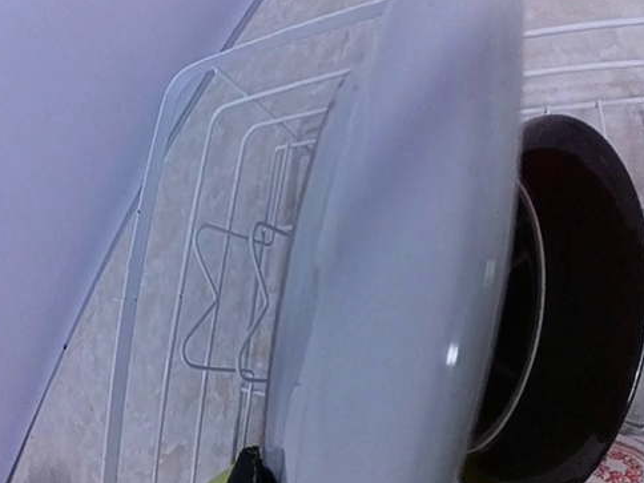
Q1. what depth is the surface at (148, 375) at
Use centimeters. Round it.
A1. I'd estimate 39 centimeters.

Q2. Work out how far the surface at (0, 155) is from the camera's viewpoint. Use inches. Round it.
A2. Depth: 14 inches.

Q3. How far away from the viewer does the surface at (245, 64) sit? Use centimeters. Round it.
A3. 42 centimeters.

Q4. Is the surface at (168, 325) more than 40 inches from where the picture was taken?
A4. No.

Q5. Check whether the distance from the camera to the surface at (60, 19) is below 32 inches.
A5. Yes.

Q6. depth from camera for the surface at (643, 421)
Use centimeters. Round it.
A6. It's 19 centimeters away.

